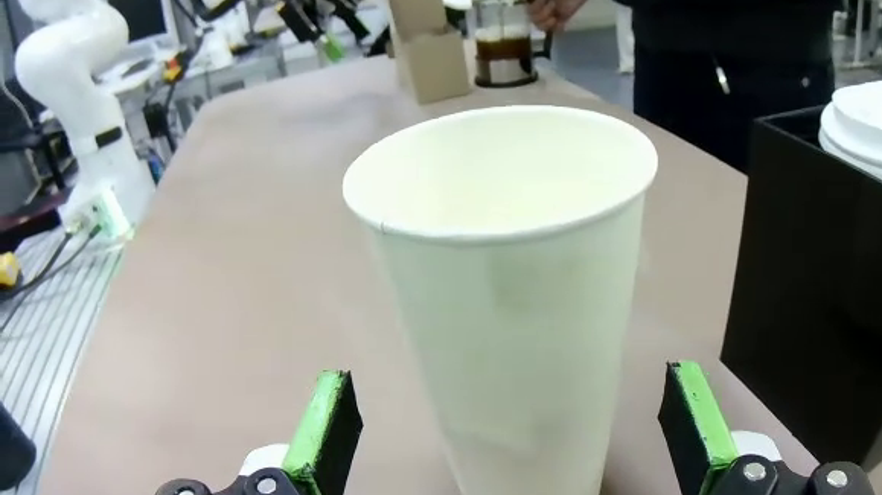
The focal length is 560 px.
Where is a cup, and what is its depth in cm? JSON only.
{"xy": [503, 212], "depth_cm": 19.5}
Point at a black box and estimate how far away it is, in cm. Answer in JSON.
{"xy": [850, 338], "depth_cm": 19.5}
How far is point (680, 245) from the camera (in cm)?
39.6
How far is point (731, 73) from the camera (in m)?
0.616
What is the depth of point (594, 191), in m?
0.180
